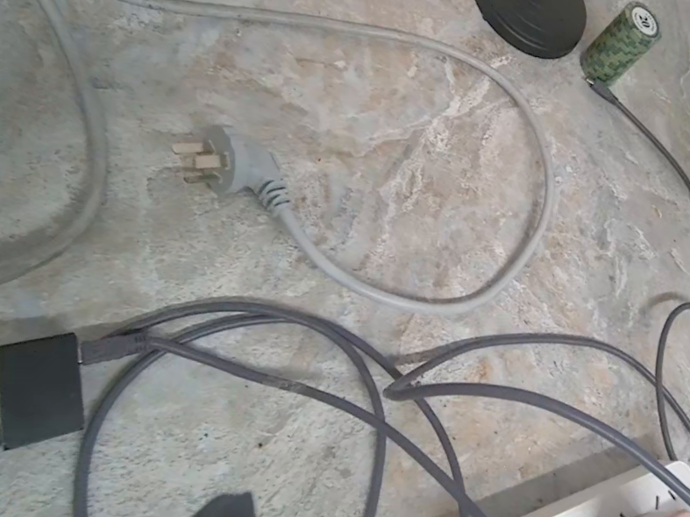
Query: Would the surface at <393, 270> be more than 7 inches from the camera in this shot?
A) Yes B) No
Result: A
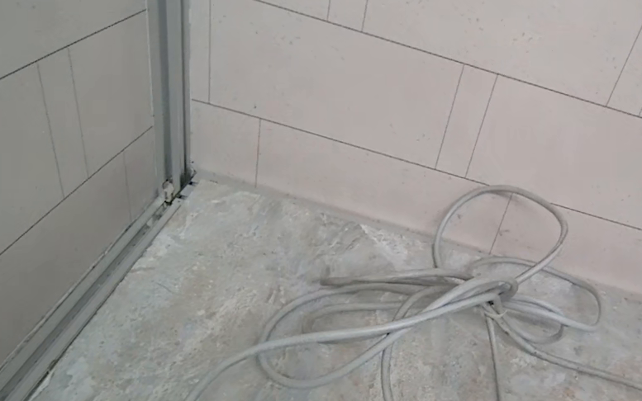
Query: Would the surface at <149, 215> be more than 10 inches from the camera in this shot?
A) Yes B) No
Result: A
